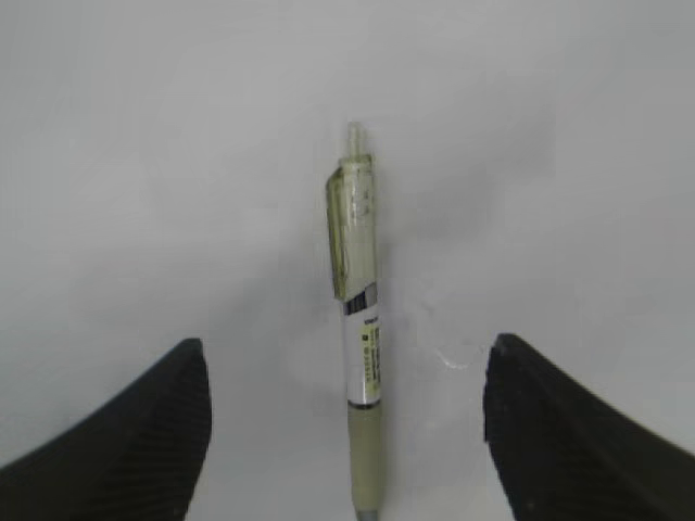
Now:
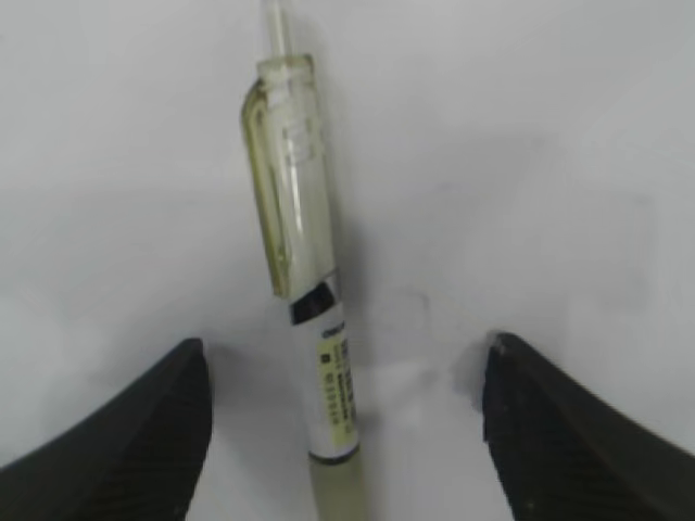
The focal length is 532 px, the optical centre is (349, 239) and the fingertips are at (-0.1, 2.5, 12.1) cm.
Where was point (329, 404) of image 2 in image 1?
[365, 367]
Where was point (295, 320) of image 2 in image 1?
[348, 312]
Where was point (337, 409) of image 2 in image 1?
[369, 372]
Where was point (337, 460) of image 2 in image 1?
[366, 406]
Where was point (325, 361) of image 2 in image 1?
[364, 339]
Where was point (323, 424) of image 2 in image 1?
[359, 381]
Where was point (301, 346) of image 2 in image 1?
[350, 329]
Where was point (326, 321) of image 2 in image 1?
[367, 314]
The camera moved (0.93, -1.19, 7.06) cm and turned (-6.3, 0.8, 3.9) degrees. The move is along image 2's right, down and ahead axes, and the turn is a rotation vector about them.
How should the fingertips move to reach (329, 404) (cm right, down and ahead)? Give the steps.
Match in image 1: (365, 367)
Lens distortion: small
Corrected for the turn = (365, 367) rotated by (6.3, -0.8, -3.9) degrees = (364, 305)
Shift in y = 305 - 404 = -99 px
Pixels from centre = 305 - 239 = 66 px
Depth = (focal length * move down - pixels from centre * move ahead) / shift = (532 * (-1.19) - 66 * 7.06) / (-99) = (-633.08 - 465.96) / (-99) = -1099.04 / (-99) = 11.1 cm
Right of the camera = (x - centre x) * depth / focal length = (329 - 349) * 11.1 / 532 = -0.4 cm
Down from the camera = (y - centre y) * depth / focal length = (404 - 239) * 11.1 / 532 = 3.4 cm
Offset = (right, down, depth) - fingertips = (-0.4, 3.4, 11.1) - (-0.1, 2.5, 12.1) = (-0.3, 0.9, -1.0) cm
Between the fingers? yes
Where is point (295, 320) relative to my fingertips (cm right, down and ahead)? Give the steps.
Match in image 1: (348, 312)
Lens distortion: small
Corrected for the turn = (348, 312) rotated by (6.3, -0.8, -3.9) degrees = (344, 253)
Shift in y = 253 - 320 = -67 px
Pixels from centre = 253 - 239 = 14 px
Depth = (focal length * move down - pixels from centre * move ahead) / shift = (532 * (-1.19) - 14 * 7.06) / (-67) = (-633.08 - 98.84) / (-67) = -731.92 / (-67) = 10.9 cm
Right of the camera = (x - centre x) * depth / focal length = (295 - 349) * 10.9 / 532 = -1.1 cm
Down from the camera = (y - centre y) * depth / focal length = (320 - 239) * 10.9 / 532 = 1.7 cm
Offset = (right, down, depth) - fingertips = (-1.1, 1.7, 10.9) - (-0.1, 2.5, 12.1) = (-1.0, -0.8, -1.2) cm
Between the fingers? maybe
